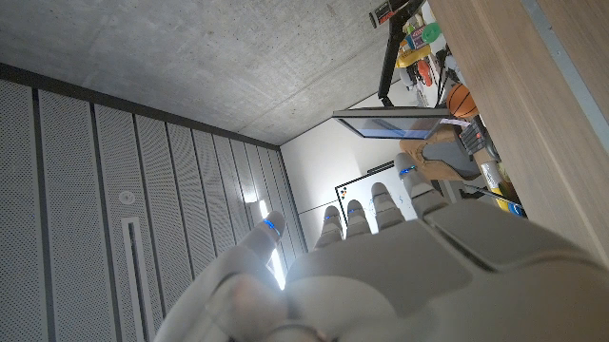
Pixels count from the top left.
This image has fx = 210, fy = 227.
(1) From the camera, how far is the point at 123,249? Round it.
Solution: 107cm
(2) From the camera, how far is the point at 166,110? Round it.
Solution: 153cm
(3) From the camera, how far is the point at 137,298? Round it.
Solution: 105cm
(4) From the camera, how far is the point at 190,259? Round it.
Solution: 134cm
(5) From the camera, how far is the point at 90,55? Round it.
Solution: 102cm
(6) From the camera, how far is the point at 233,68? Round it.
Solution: 137cm
